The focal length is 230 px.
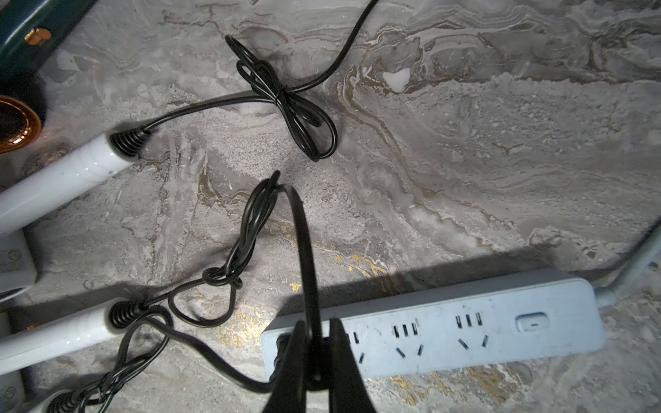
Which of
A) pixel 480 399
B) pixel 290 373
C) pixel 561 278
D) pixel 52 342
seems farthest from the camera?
pixel 52 342

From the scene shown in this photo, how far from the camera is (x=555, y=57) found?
6.79 inches

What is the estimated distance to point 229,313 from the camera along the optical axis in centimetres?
22.0

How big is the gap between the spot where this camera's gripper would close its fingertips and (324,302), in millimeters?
113

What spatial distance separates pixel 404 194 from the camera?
0.629ft

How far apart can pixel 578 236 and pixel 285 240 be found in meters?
0.225

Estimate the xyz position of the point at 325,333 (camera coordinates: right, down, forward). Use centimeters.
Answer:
(0.3, 8.7, 16.5)

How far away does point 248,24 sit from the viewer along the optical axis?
0.218 m

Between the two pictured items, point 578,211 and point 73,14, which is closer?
point 578,211

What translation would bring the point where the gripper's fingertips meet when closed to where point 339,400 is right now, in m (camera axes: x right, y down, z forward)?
(0.004, -0.002, -0.034)

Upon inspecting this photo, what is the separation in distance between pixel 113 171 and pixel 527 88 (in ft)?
1.201

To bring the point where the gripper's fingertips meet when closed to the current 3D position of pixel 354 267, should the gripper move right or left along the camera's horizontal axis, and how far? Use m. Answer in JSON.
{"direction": "right", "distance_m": 0.029}

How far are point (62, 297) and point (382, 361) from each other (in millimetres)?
347

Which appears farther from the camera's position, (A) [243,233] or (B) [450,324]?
(A) [243,233]

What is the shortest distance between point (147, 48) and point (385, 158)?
0.861 feet

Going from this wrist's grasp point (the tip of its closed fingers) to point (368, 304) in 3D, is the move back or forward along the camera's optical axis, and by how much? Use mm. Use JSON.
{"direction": "forward", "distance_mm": 89}

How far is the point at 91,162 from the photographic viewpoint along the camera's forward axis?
0.703ft

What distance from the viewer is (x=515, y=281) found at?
0.530 ft

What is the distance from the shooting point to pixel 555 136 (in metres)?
0.172

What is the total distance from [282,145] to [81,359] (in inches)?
12.40

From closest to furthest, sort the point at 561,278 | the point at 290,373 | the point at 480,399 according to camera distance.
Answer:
the point at 290,373 → the point at 561,278 → the point at 480,399

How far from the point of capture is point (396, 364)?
0.167 metres

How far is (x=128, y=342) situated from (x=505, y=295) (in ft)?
1.095

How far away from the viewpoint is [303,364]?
6.8cm

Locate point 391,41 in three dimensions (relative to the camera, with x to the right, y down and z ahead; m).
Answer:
(0.060, -0.126, 0.194)

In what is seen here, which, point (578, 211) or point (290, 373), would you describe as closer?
point (290, 373)

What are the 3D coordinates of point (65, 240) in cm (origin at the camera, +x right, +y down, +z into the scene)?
(-28.5, 4.0, 25.8)
